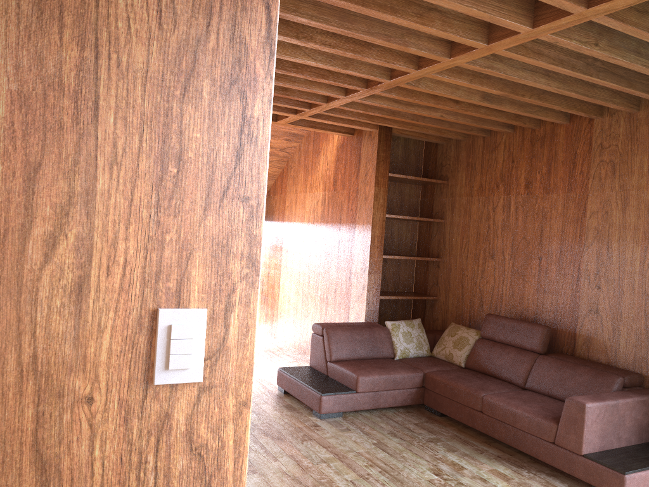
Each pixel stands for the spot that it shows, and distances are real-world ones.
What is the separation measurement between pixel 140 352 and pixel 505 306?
4243mm

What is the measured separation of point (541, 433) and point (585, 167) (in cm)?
196

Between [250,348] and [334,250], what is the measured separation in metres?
4.68

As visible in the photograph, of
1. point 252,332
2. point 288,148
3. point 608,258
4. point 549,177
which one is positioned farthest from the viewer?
point 288,148

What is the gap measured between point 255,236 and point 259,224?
0.02m

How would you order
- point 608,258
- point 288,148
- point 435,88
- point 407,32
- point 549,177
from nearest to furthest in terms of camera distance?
1. point 407,32
2. point 435,88
3. point 608,258
4. point 549,177
5. point 288,148

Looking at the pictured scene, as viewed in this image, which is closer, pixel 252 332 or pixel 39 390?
pixel 39 390

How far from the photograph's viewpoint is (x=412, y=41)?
288 centimetres

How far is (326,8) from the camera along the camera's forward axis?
8.64ft

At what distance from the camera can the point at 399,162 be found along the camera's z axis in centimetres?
571

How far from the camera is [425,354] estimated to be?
489 cm

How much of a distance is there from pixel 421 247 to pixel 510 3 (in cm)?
353

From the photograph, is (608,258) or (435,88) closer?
(435,88)

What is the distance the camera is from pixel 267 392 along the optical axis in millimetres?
4556

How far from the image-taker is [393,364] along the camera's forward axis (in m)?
4.48

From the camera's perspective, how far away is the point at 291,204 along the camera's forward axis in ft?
21.9

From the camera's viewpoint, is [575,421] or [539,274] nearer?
[575,421]

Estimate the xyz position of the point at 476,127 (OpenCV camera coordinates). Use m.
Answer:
(1.26, -1.05, 4.95)

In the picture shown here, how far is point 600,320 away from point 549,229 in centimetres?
80

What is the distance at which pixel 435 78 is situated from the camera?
133 inches

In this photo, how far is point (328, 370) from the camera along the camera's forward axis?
4490mm

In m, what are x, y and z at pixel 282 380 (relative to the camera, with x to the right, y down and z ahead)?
(-0.41, 1.08, 4.54)

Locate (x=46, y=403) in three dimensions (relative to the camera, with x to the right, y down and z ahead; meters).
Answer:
(-0.44, 0.24, 0.85)
